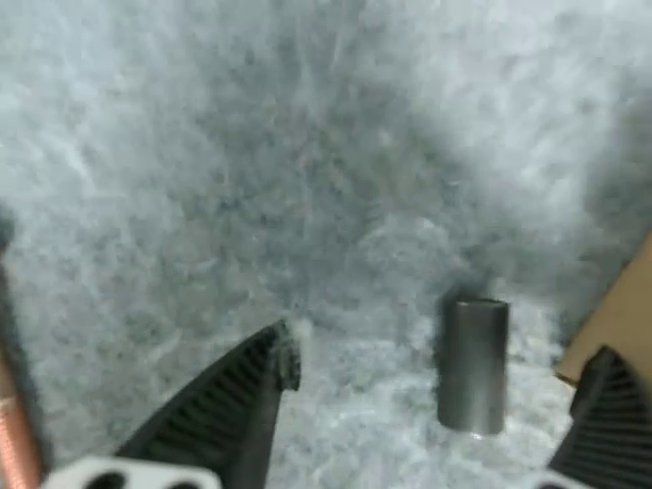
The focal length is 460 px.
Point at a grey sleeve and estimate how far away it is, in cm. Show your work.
Pixel: (474, 361)
Opposite edges: (467, 431), (473, 297)
Size in the image = sqrt((473 - 467)^2 + (431 - 297)^2) = 134 px
Physical size: about 3.9 cm
Distance from the camera = focal length * physical size / size in the image = 460 * 3.9 / 134 = 13.4 cm
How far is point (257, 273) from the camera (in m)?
0.137
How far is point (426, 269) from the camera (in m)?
0.142
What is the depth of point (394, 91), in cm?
14.3
